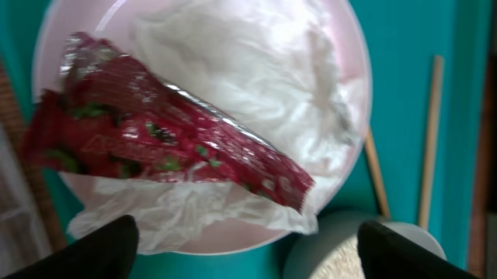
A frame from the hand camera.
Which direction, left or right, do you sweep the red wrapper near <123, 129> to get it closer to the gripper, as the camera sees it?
right
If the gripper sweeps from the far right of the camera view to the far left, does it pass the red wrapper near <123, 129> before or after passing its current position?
after
